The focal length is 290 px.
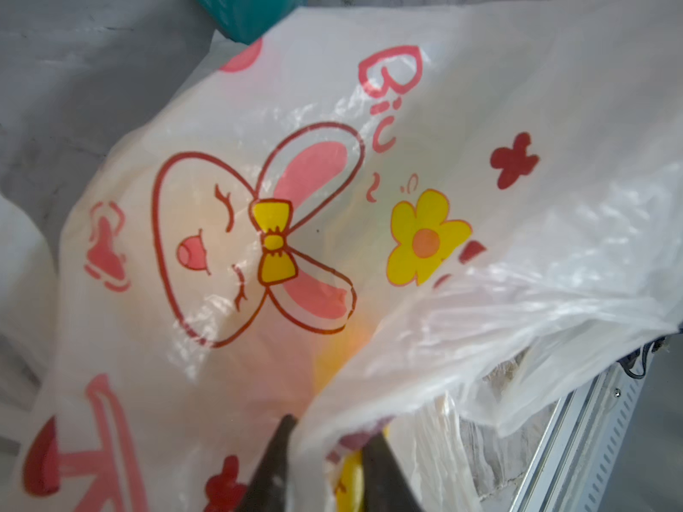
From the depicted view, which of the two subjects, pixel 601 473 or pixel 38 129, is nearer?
pixel 38 129

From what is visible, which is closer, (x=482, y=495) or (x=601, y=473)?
(x=482, y=495)

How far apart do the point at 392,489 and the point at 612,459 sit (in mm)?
429

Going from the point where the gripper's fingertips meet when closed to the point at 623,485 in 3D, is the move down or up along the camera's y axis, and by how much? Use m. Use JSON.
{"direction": "down", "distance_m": 0.194}

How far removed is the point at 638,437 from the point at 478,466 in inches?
10.61

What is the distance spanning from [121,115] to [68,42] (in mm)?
37

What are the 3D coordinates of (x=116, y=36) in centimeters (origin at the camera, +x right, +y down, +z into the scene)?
(-11.4, -10.4, 14.5)

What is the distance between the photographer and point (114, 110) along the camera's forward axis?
0.142 metres

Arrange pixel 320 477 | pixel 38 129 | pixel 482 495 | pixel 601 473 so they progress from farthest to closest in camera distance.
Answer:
1. pixel 601 473
2. pixel 482 495
3. pixel 38 129
4. pixel 320 477

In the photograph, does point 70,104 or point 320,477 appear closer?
point 320,477

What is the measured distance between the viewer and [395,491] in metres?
0.062

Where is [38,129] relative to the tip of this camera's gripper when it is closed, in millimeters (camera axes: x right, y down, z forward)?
(-138, -109, 36)

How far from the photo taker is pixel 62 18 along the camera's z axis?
0.136m

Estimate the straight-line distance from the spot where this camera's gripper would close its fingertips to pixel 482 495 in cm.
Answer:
23.4

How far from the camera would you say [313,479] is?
0.228 ft

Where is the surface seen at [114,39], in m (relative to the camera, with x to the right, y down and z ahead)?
(-0.115, -0.103, 0.144)

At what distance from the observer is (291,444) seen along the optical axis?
7.3 cm

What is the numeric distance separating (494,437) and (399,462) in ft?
0.353

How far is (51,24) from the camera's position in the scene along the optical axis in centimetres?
13.4

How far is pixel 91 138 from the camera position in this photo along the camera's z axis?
13.8cm

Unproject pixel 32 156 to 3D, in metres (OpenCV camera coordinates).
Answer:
(-0.143, -0.043, 0.128)

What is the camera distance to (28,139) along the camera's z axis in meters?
0.128

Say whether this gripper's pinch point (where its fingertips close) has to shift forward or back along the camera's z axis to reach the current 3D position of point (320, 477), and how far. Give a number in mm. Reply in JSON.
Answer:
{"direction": "back", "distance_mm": 24}

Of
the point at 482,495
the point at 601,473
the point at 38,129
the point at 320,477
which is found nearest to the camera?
the point at 320,477

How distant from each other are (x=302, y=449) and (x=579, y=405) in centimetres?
36.4

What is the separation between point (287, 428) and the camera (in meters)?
0.083

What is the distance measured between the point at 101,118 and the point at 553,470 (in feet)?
1.450
